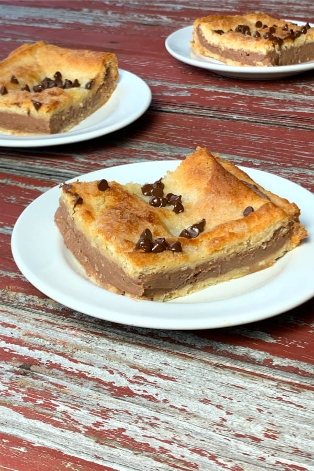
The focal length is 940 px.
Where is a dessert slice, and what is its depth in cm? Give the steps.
Pixel: (176, 228)
Edges: (63, 235), (298, 220)
Size in the image = √((298 - 63)² + (235 - 220)²) = 235 px
Real size ≈ 11.3 cm
Depth = focal length · real size / size in the image = 940 · 11.3 / 235 = 45.2 cm
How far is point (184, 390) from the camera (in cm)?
40.2
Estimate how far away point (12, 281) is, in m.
0.468
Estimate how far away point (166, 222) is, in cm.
46.0
